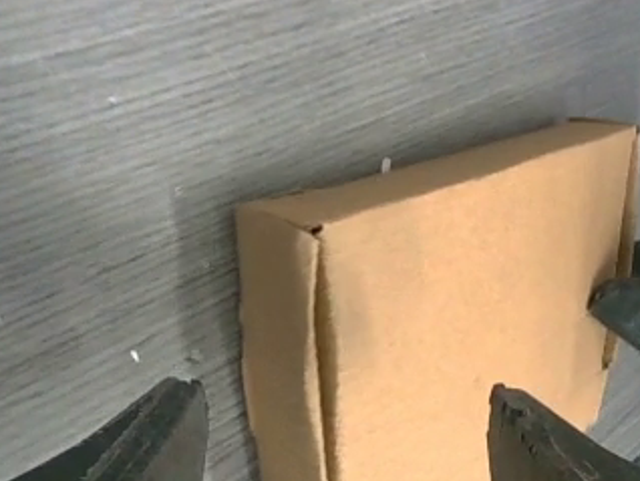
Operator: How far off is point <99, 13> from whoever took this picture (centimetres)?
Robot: That's 14.9 centimetres.
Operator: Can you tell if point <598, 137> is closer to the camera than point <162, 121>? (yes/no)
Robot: no
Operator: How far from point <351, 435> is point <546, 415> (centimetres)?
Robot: The distance is about 7.4 centimetres.
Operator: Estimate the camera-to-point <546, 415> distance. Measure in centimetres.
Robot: Maybe 11.3 centimetres.
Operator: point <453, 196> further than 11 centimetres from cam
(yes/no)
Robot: yes
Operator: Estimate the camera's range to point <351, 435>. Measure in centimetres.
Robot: Depth: 18.0 centimetres.
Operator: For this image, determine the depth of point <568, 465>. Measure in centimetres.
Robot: Its depth is about 9.4 centimetres.
